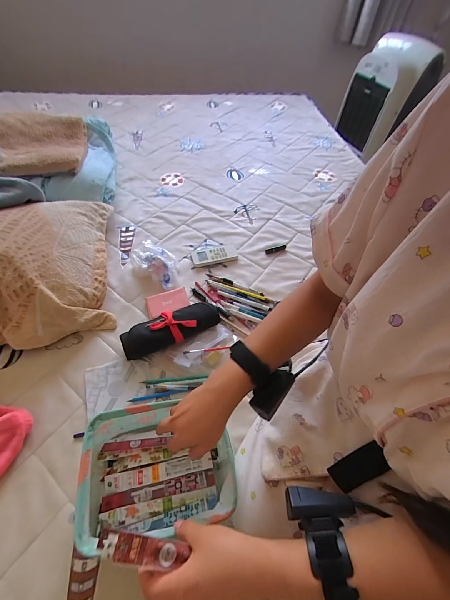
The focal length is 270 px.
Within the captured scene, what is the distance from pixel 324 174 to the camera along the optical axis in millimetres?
1112

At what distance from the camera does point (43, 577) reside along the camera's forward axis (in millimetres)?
376

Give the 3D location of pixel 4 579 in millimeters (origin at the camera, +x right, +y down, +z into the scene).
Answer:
(-305, 388, 373)

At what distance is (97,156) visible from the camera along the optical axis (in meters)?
0.928

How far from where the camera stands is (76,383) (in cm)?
54.5

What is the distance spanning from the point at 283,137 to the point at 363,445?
1.365 m

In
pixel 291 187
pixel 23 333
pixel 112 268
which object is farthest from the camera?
pixel 291 187

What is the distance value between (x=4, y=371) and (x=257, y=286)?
589mm

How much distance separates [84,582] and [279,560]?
12.45 inches

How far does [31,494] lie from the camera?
437 millimetres

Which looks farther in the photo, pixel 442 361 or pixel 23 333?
pixel 23 333

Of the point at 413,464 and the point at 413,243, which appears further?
the point at 413,464

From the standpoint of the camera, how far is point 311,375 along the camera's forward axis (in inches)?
16.56

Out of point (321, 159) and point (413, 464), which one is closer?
point (413, 464)

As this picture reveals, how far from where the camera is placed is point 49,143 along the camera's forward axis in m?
0.848

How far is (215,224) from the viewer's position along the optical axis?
2.809 ft

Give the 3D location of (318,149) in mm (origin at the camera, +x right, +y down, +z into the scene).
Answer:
(432, -695, 1242)

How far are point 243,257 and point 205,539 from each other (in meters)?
0.620

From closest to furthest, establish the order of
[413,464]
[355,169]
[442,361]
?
[442,361] → [413,464] → [355,169]

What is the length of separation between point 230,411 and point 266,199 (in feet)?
2.650

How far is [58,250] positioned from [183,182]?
0.566 meters

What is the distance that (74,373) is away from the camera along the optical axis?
0.554 metres

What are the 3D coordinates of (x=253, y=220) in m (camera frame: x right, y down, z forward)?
(0.093, -0.261, 0.888)
